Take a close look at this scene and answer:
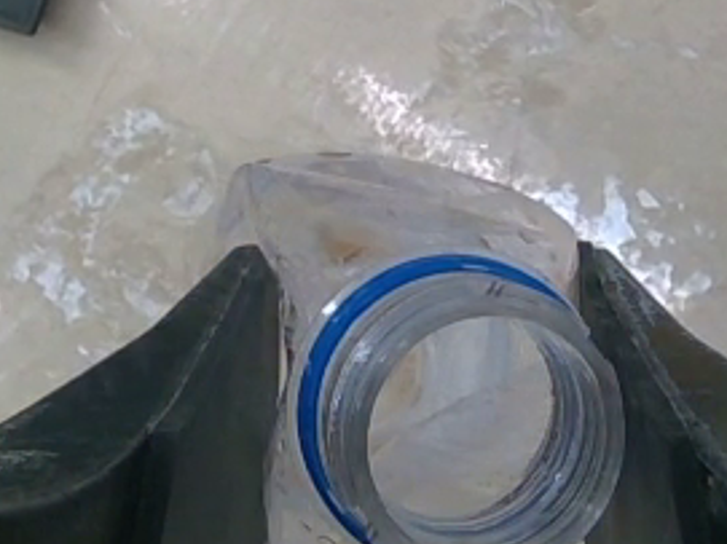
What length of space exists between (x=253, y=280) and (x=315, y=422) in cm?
1.9

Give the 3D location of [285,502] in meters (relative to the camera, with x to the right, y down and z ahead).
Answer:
(-0.009, 0.028, 0.136)

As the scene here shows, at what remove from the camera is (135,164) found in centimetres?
36.5

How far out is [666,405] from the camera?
9.0cm

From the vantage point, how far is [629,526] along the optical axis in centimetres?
10.4

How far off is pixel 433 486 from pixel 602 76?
0.831 ft

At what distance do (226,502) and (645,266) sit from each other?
26.8 cm

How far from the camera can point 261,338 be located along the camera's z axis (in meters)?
0.126

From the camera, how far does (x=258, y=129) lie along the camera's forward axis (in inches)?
14.23

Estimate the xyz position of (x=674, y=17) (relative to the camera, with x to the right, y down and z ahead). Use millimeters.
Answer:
(107, -87, 350)

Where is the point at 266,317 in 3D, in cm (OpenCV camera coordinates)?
(-1.1, 0.5, 13.0)

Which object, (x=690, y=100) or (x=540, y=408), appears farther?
(x=690, y=100)

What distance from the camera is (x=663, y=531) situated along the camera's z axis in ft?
0.288

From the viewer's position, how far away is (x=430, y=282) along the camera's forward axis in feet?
0.414

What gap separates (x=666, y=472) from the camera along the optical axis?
8.5 cm

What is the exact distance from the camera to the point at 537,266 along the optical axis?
13.5 cm

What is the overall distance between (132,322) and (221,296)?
250mm

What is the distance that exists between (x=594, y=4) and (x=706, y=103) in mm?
51

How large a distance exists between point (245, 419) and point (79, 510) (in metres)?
0.051

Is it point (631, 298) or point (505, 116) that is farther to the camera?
point (505, 116)

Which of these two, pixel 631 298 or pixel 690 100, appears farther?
pixel 690 100
